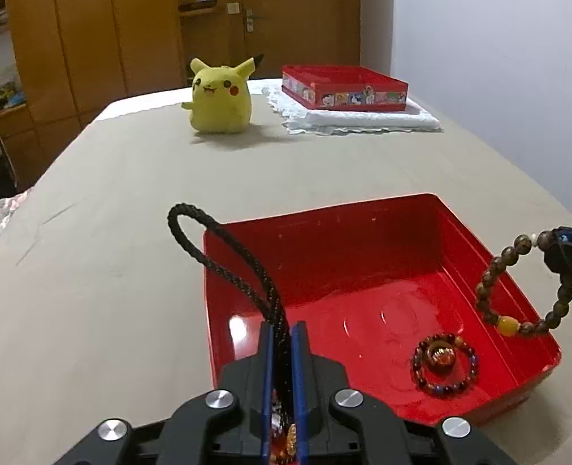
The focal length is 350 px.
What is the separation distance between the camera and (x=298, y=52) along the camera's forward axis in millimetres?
2472

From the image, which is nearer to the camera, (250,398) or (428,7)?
(250,398)

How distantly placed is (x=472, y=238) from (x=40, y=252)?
534 millimetres

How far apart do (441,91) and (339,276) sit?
1646 mm

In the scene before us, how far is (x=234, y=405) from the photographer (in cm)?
7.3

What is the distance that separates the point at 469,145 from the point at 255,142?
0.449 metres

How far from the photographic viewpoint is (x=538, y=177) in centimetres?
103.9

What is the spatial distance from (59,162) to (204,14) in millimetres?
1762

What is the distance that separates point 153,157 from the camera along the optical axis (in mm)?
612

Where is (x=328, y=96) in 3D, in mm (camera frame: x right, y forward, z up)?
(89, 689, 287)

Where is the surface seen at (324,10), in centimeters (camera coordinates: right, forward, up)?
(30.4, 228.7, 172.6)

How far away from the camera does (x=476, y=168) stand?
564 mm

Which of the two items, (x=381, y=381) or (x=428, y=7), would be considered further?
(x=428, y=7)

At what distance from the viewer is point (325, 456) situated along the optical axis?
6.2cm

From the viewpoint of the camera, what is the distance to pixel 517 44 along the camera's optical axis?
0.959 m

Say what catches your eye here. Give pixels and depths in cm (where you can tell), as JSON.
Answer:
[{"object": "red tray", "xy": [338, 247], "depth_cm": 36.4}, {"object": "red picture-printed box", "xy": [343, 86], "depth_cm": 68.7}, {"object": "black braided cord", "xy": [224, 253]}, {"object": "dark bead bracelet", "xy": [445, 364]}, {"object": "yellow plush toy", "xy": [220, 98], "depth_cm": 61.5}, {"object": "brown bead bracelet", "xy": [501, 286]}]

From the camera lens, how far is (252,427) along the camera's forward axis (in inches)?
2.77

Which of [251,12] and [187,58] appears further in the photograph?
[251,12]
